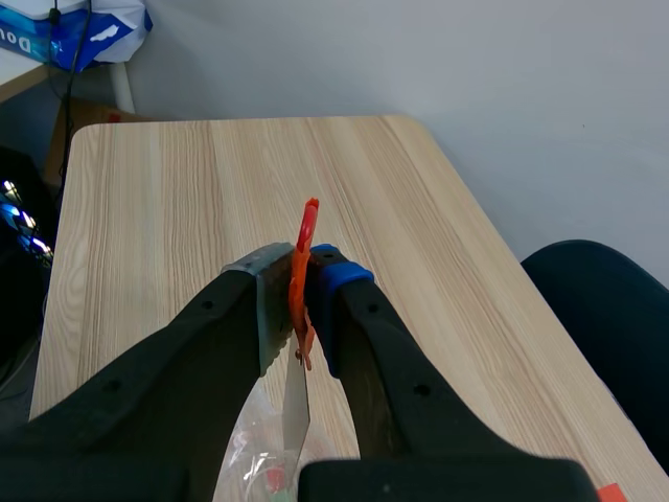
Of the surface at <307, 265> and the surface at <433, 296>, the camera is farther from the surface at <433, 296>.
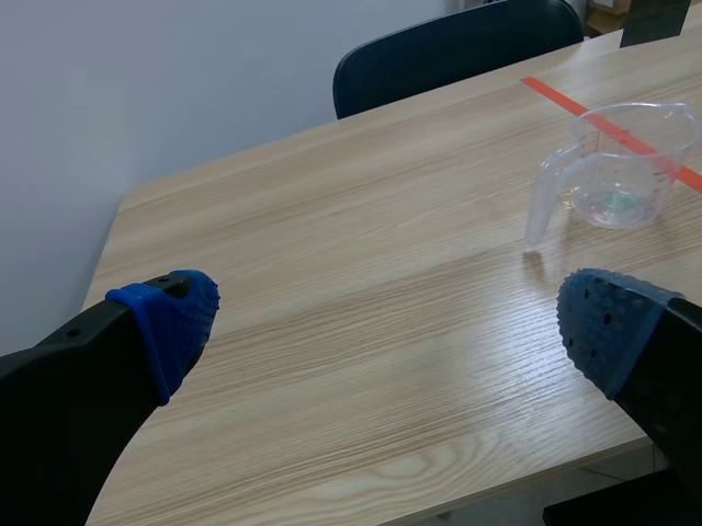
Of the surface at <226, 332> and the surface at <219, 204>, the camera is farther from the surface at <219, 204>.
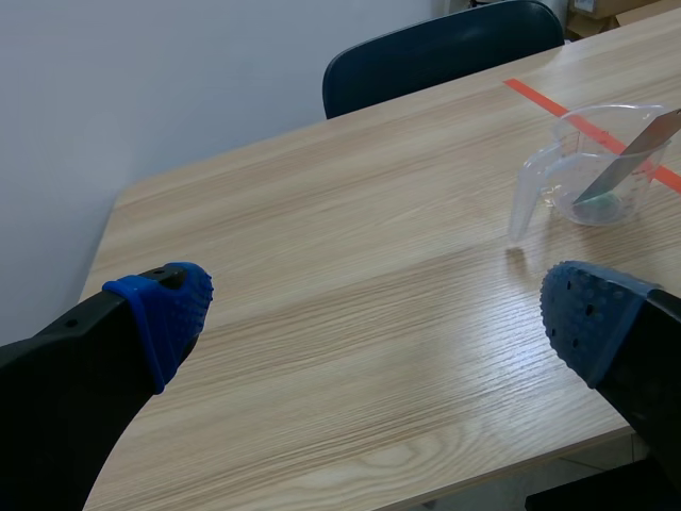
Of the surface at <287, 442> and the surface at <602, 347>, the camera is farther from the surface at <287, 442>.
